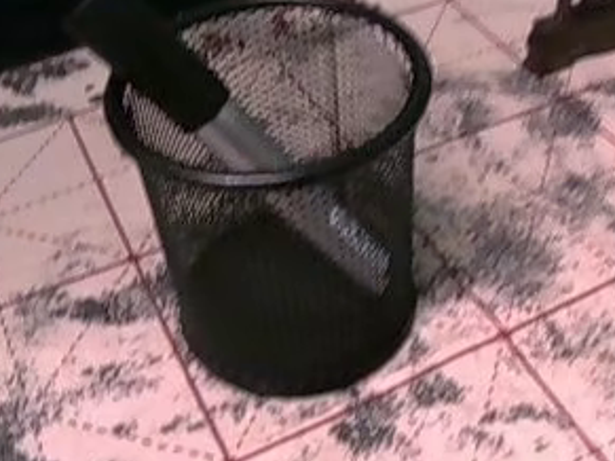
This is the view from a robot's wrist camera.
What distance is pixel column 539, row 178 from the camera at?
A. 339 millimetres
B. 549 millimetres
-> A.
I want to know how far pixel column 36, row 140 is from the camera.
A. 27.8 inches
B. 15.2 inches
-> B.
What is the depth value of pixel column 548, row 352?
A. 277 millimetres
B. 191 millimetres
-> A.
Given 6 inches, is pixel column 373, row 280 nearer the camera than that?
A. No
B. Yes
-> A.
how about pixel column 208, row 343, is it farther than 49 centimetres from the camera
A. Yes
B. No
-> B.
